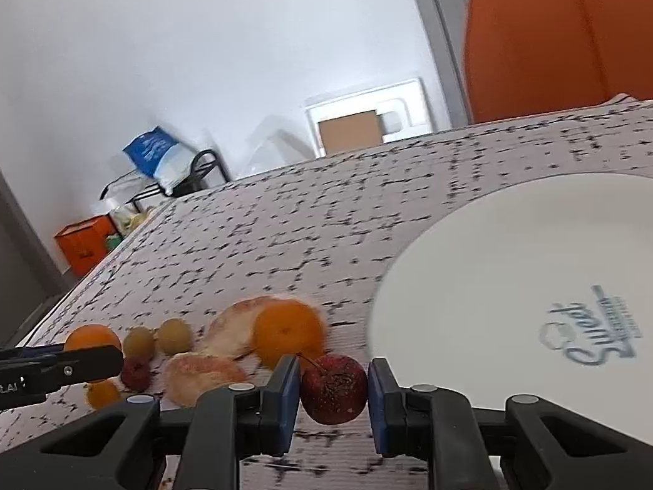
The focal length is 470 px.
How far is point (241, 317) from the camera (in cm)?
29.6
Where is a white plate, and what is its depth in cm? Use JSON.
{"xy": [519, 292], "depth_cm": 24.0}
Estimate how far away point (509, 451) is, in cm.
8.1
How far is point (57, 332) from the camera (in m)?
0.405
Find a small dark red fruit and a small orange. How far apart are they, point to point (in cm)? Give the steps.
Small dark red fruit: at (332, 385), depth ≈ 12.2 cm
Small orange: at (287, 326), depth ≈ 24.3 cm
Gap in the image plane ≈ 2.5 cm
Depth gap = 24.3 - 12.2 = 12.1 cm
Distance = sqrt(gap in the image plane^2 + depth gap^2) = sqrt(2.5^2 + 12.1^2) = 12.4 cm
